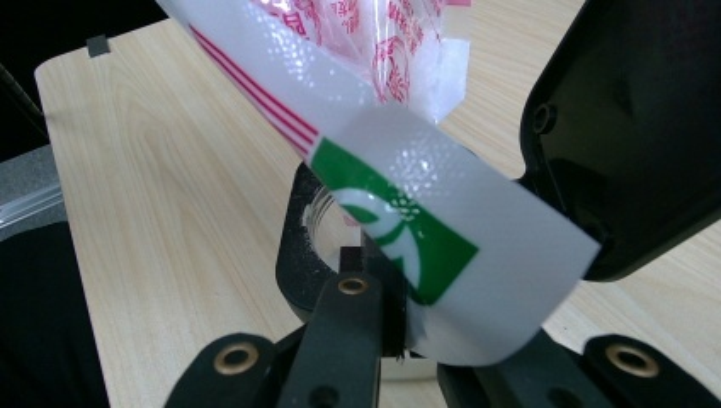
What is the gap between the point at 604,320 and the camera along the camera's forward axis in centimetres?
18.0

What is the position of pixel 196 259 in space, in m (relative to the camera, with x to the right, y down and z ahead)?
(-0.099, 0.034, 0.223)

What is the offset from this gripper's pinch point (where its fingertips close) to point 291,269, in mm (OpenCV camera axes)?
(-31, 15, 7)

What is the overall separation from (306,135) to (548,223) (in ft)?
0.139

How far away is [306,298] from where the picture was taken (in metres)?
0.094

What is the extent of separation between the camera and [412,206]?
0.061m

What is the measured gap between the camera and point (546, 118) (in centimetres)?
12.2

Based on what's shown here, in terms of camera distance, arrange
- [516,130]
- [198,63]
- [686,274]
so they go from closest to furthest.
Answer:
1. [686,274]
2. [516,130]
3. [198,63]

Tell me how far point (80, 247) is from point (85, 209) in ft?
0.110

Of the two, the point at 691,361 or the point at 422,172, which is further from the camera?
the point at 691,361

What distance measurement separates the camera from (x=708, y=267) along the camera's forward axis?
193 millimetres

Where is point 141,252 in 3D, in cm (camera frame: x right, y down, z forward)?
(-13.6, 3.0, 23.0)

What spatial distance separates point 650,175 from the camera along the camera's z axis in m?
0.080

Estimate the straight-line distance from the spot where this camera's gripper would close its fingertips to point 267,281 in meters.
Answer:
0.121

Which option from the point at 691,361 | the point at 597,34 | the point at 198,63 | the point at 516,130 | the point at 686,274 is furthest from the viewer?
the point at 198,63

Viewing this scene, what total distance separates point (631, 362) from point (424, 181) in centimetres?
4.6

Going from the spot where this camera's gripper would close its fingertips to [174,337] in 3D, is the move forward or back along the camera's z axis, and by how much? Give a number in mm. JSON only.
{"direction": "forward", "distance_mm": 81}

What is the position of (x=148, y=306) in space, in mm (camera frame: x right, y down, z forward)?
(-118, 58, 206)

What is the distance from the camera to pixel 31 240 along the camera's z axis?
329 millimetres

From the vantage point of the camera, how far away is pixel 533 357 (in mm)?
61

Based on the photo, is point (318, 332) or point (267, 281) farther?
point (267, 281)

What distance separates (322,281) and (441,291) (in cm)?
4.8

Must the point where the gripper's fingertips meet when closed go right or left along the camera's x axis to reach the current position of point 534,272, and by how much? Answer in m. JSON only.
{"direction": "right", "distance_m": 0.017}

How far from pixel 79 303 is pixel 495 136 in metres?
0.341

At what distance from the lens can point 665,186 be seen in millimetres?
76

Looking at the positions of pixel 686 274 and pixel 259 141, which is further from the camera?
pixel 259 141

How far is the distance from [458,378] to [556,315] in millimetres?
141
